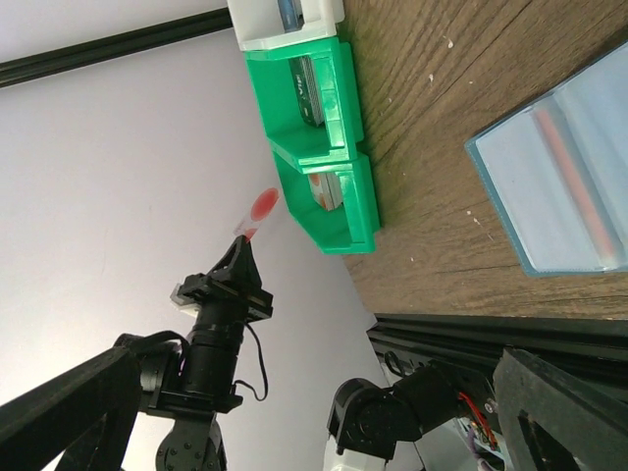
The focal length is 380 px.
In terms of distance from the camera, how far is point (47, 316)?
2.225ft

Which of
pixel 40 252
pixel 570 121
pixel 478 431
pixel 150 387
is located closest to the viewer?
pixel 570 121

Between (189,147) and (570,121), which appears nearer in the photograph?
(570,121)

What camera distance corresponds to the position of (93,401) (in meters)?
0.075

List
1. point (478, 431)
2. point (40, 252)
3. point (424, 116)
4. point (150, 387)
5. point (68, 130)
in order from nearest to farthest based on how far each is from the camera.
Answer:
point (424, 116), point (150, 387), point (478, 431), point (40, 252), point (68, 130)

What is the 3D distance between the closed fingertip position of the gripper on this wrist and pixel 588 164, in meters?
0.177

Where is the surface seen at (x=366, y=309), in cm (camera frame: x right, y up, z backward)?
(9.9, -13.5, -70.0)

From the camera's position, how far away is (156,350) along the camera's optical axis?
0.398m

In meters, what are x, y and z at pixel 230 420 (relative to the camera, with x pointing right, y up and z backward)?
(-0.150, -0.339, -0.696)

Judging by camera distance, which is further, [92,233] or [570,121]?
[92,233]

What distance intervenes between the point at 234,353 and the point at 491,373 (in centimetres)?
26.2

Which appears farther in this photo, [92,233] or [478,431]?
[92,233]

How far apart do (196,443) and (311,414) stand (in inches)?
15.33

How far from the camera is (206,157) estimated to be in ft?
2.557

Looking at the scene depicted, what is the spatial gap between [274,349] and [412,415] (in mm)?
373

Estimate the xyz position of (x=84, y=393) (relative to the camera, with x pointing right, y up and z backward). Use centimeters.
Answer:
(-4.4, -3.0, -7.3)

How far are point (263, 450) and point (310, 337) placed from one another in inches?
8.70

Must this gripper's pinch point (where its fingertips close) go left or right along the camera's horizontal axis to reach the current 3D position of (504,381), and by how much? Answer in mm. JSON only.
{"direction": "right", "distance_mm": 44}

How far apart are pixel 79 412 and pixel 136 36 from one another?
0.890 metres

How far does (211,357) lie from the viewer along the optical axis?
40.4cm

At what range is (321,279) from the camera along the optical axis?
2.514 feet

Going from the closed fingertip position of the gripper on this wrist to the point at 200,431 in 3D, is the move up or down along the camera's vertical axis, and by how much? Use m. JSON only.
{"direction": "down", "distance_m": 0.160}

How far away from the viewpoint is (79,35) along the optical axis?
730mm

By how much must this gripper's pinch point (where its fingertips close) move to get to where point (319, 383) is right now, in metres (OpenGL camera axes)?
(0.012, -0.249, -0.637)

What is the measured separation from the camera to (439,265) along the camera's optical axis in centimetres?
38.9

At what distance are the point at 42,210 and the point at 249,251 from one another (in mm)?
482

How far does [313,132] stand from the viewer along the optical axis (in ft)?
1.594
